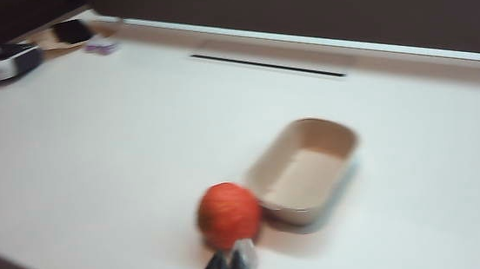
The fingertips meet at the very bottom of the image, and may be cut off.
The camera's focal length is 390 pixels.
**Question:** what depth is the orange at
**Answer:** Roughly 44.0 cm from the viewpoint.

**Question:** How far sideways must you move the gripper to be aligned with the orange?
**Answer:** For the orange: 3.9 cm left.

